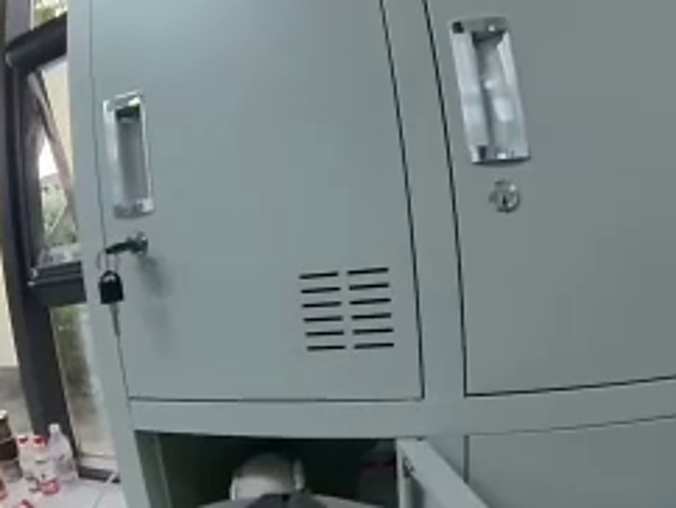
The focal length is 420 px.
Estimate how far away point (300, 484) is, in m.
0.420
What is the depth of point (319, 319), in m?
0.316
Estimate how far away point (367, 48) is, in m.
0.281
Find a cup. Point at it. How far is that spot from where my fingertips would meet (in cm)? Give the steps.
Where the fingertips would meet: pixel (264, 488), depth ~ 10.7 cm
Cup: pixel (261, 475), depth ~ 42.3 cm
Ahead = object depth - fingertip depth = 42.3 - 10.7 = 31.6 cm
Right of the fingertips ~ -2.4 cm
Down from the fingertips ~ 14.3 cm
Distance = sqrt(ahead**2 + right**2 + down**2) = sqrt(31.6**2 + (-2.4)**2 + 14.3**2) = 34.8 cm
